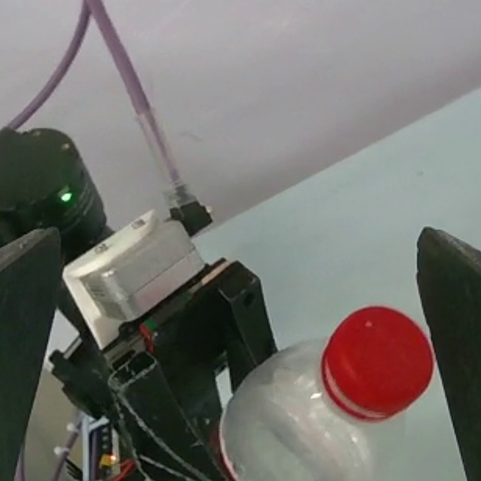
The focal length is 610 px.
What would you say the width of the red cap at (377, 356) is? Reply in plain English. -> The width of the red cap at (377, 356) is 3.6 cm.
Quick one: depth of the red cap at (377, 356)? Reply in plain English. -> Relative to the camera, the red cap at (377, 356) sits at a depth of 19.2 cm.
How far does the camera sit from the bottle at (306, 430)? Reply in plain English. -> From where the picture was taken, the bottle at (306, 430) is about 23.2 cm away.
